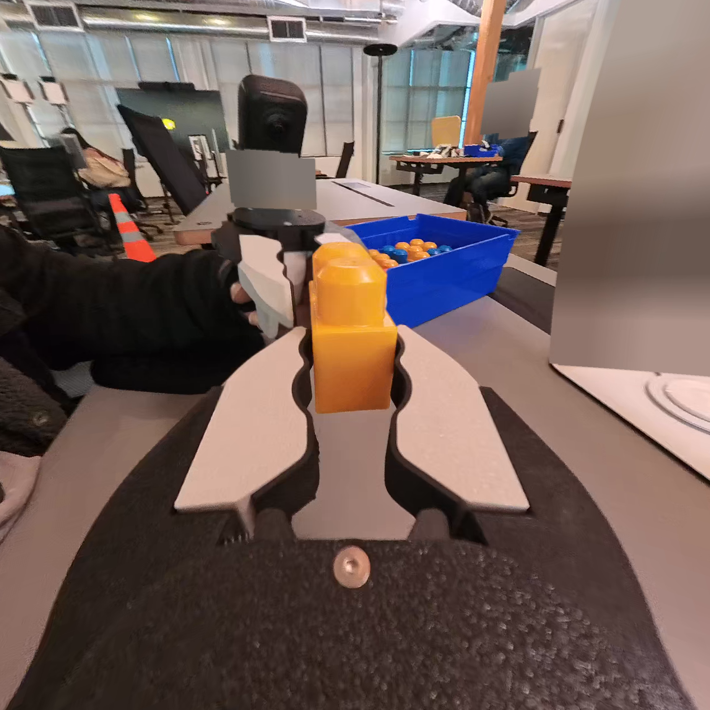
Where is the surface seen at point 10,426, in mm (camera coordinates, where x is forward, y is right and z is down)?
(237, -267, 54)

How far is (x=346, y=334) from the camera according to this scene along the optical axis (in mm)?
110

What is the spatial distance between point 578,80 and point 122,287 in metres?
5.760

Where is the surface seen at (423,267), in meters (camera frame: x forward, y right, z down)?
(0.370, 0.082, -0.107)

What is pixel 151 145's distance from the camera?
0.875 metres

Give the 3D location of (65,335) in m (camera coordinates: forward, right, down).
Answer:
(0.316, -0.300, -0.021)

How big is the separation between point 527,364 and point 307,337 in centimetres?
32.6

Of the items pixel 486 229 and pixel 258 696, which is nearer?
pixel 258 696

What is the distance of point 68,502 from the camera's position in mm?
226

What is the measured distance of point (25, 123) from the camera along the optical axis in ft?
14.273

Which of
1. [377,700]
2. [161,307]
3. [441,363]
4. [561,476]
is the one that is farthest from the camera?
[161,307]

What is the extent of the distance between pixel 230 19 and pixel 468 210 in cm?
515.2

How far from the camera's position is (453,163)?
3027 millimetres

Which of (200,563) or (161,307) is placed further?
(161,307)

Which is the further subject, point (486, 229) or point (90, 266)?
point (486, 229)

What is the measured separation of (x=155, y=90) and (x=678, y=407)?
6.755 metres

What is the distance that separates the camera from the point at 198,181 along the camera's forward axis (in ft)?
3.851

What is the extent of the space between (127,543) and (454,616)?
0.057 m

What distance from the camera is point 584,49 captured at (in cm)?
370.3

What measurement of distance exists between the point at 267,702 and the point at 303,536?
0.610ft

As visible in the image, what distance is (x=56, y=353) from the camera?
325 millimetres

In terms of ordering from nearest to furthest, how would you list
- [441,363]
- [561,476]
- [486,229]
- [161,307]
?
[561,476] → [441,363] → [161,307] → [486,229]

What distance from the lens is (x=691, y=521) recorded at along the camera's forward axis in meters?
0.211
